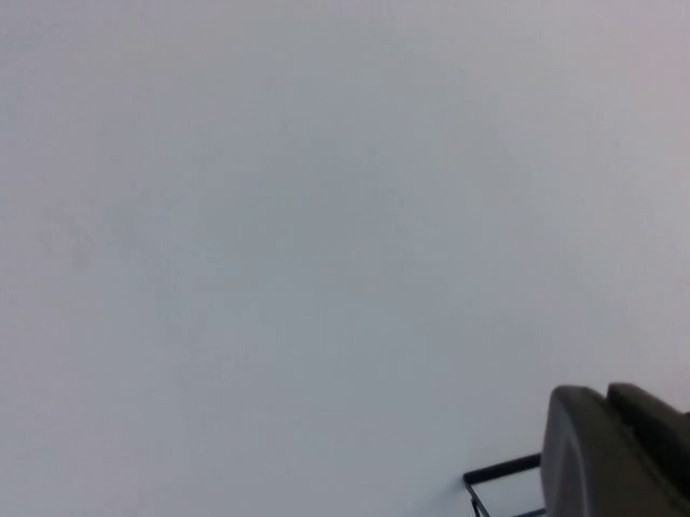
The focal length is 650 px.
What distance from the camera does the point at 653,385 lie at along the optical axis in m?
0.582

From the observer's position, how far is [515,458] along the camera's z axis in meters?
0.575

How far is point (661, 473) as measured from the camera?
0.282 ft

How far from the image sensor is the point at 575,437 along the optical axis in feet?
0.321
